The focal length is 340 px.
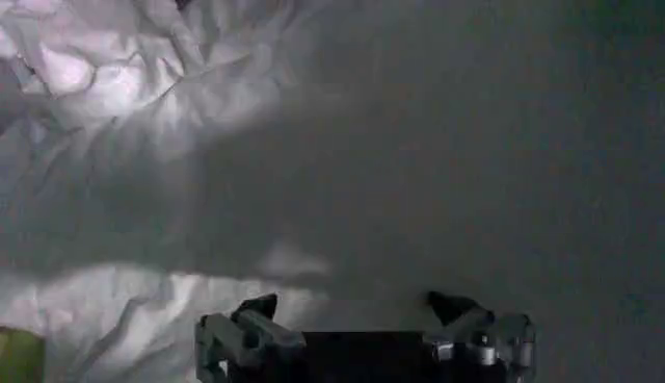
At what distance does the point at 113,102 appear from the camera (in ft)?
0.760

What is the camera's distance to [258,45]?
22.4cm

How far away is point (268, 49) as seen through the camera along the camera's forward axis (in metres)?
0.223

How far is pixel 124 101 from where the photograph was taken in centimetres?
23.2

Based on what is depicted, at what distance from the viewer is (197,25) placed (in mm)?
225

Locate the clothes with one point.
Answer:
(126, 95)

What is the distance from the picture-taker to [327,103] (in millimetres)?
209
